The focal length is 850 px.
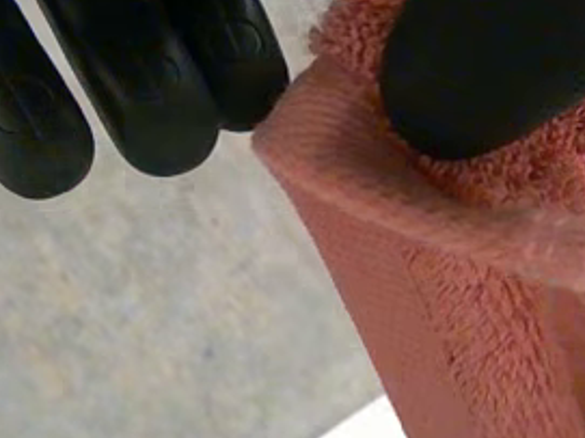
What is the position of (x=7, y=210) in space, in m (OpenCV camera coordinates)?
(-0.201, -0.006, 0.591)

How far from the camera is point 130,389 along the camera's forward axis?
0.614m

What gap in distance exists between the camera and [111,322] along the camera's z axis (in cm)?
61.0

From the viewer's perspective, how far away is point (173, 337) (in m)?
0.620

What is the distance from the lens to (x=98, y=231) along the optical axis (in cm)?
60.6

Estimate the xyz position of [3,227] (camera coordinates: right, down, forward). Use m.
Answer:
(-0.204, 0.006, 0.591)

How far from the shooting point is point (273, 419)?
638mm

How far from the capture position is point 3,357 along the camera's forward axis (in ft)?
1.948

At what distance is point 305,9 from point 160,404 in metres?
0.313

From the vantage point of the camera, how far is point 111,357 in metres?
0.611

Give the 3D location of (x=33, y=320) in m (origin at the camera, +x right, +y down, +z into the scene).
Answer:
(-0.184, 0.072, 0.597)

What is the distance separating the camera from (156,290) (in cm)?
61.6

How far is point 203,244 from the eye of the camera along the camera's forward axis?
2.045 ft
